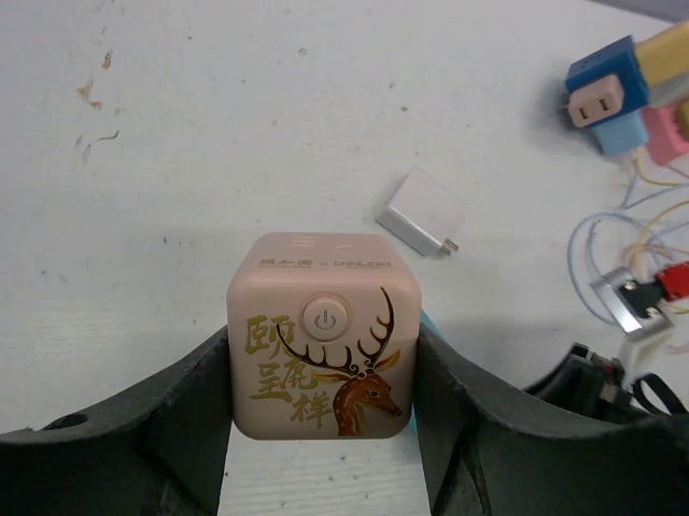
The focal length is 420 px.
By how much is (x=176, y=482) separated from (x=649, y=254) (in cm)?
51.5

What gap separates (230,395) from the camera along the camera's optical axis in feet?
0.423

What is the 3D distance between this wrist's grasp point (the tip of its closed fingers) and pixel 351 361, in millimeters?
26

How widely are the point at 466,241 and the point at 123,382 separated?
29.4cm

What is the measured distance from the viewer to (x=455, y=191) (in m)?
0.394

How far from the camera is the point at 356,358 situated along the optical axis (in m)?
0.124

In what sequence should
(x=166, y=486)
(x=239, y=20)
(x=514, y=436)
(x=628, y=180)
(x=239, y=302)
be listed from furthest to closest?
(x=628, y=180) > (x=239, y=20) > (x=239, y=302) > (x=166, y=486) > (x=514, y=436)

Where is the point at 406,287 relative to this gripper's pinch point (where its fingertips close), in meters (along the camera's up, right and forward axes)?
(0.017, 0.024, -0.026)

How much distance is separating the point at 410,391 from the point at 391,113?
0.323 m

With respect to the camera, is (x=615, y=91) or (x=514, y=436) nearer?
(x=514, y=436)

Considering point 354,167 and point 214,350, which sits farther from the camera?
point 354,167

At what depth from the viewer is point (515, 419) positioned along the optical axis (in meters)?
0.069

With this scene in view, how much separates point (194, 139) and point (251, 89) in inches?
2.72

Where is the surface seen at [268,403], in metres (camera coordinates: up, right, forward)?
(-0.042, -0.025, 0.125)

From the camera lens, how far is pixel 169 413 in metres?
0.085

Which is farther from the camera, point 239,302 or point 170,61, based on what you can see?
point 170,61

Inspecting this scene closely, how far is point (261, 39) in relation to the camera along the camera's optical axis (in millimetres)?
374

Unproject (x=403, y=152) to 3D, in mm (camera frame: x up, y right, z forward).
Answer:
(101, 48, 388)

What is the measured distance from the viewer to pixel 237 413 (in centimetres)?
12.8

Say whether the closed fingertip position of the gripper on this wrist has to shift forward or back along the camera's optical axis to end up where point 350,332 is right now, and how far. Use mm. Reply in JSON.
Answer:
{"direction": "back", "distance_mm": 26}

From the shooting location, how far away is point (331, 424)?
0.420 ft

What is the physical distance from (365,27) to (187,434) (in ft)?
1.392

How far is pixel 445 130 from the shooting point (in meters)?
0.410

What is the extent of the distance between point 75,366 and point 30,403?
3.1 centimetres

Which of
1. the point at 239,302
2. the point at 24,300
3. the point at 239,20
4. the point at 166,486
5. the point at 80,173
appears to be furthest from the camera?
the point at 239,20

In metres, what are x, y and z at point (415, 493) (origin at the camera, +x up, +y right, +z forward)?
(-0.173, 0.047, 0.310)

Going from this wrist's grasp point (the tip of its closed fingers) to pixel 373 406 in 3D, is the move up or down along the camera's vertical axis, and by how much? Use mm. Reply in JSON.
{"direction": "down", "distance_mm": 20}
